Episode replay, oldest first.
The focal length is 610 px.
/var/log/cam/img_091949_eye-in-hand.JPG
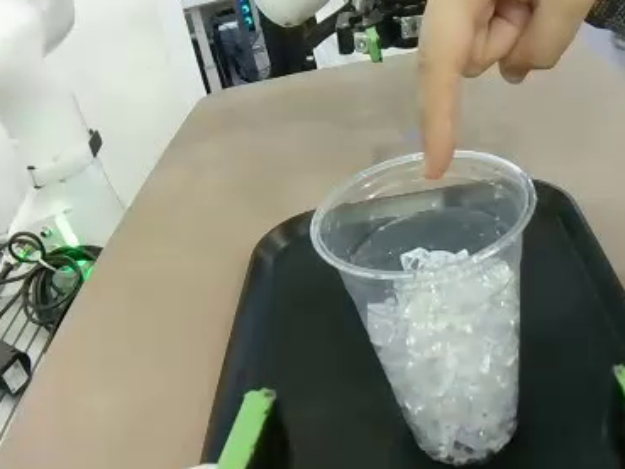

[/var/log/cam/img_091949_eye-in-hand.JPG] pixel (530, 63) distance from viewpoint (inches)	9.3
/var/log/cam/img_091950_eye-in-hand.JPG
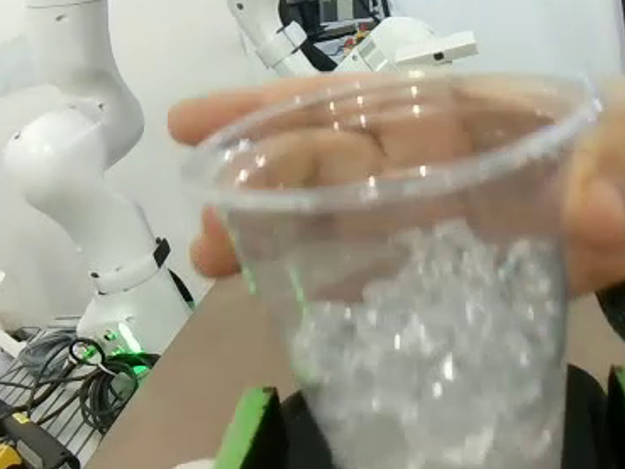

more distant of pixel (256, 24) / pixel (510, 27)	pixel (510, 27)
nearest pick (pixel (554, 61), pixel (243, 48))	pixel (243, 48)
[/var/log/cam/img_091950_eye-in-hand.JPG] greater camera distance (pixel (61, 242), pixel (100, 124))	pixel (61, 242)
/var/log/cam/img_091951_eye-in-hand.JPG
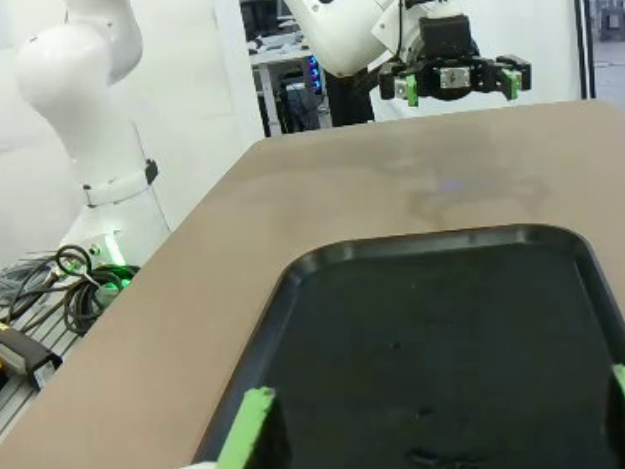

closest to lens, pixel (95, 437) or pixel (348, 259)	pixel (95, 437)
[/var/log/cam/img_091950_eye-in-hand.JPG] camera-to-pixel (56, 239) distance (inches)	90.6
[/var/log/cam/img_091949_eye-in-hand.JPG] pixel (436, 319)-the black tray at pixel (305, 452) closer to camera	pixel (436, 319)
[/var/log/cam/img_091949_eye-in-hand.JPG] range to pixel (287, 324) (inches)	16.9
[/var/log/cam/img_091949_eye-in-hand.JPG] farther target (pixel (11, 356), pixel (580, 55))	pixel (580, 55)
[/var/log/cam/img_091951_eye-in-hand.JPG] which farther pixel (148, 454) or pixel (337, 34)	pixel (337, 34)
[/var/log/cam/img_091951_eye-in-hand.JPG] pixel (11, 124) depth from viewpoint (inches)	81.5
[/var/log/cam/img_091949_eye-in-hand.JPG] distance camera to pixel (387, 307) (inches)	8.8
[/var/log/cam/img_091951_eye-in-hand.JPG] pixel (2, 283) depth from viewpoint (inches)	36.7
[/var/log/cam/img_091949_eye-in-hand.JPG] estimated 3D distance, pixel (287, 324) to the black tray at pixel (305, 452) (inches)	4.6
